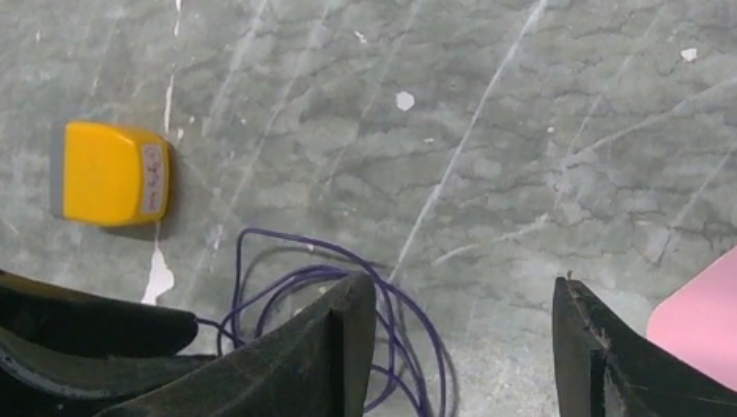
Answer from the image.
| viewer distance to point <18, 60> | 14.5 in. |
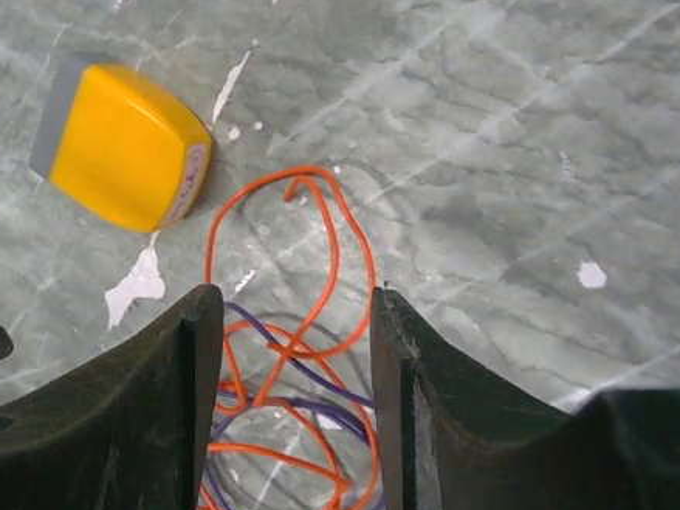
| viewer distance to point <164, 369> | 3.7 in. |
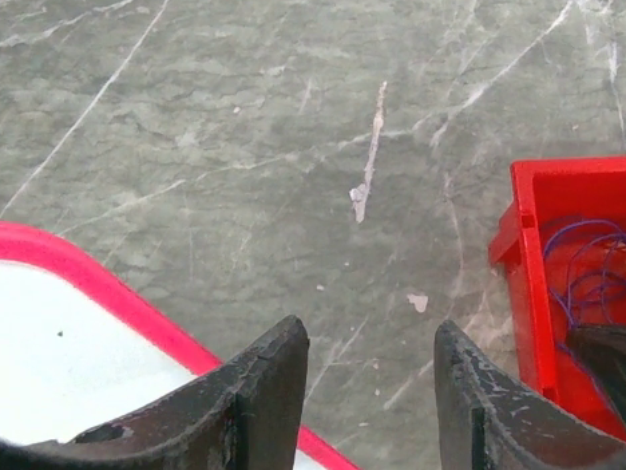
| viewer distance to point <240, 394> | 3.7 in. |
